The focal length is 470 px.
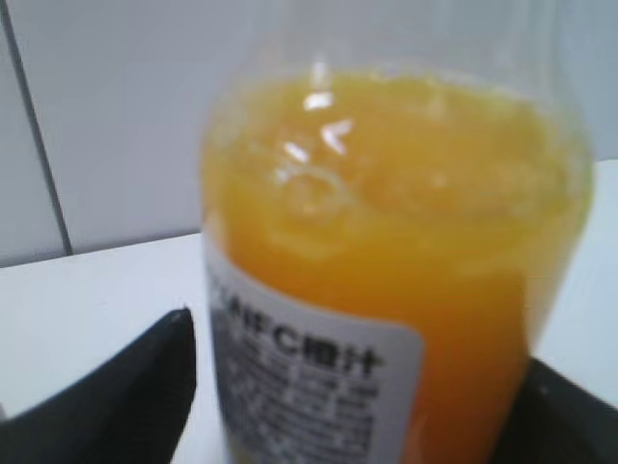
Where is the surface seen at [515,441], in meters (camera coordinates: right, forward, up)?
(0.036, 0.085, -0.039)

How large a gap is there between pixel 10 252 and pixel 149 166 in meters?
0.085

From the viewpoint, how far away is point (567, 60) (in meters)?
0.327

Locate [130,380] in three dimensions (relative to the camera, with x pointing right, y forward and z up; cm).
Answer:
(-3.2, 8.4, -2.8)

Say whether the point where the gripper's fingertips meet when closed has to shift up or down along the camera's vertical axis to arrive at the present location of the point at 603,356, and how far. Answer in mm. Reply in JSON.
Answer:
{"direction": "down", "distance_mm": 28}

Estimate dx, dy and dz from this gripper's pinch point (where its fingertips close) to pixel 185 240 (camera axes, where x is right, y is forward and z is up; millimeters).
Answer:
(-74, 152, 20)

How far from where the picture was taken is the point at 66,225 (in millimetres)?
253

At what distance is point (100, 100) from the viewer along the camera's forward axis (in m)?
0.227

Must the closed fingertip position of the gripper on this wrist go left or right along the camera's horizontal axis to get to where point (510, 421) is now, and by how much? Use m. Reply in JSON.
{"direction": "right", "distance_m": 0.034}

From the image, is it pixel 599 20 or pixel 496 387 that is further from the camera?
pixel 599 20

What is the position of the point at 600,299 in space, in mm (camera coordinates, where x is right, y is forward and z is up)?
(146, 243, -41)

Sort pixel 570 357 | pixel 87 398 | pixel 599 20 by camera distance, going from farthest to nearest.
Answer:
pixel 599 20, pixel 570 357, pixel 87 398

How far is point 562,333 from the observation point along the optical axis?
220mm

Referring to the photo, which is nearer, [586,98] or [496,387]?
[496,387]

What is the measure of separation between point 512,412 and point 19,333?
20.1 cm

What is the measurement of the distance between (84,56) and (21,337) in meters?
0.125

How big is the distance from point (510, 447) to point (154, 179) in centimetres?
22.0

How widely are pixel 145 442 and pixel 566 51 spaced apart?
346 millimetres

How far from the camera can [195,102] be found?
24.4 centimetres

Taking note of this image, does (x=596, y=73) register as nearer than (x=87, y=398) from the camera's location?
No

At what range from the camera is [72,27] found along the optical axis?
0.678ft

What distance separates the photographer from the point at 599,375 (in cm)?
20.0

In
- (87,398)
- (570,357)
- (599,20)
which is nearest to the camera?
(87,398)

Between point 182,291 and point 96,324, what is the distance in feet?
0.133

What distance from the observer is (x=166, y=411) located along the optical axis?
100 mm

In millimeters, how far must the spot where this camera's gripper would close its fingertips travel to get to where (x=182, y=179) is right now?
172

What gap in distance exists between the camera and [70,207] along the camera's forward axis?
247 mm
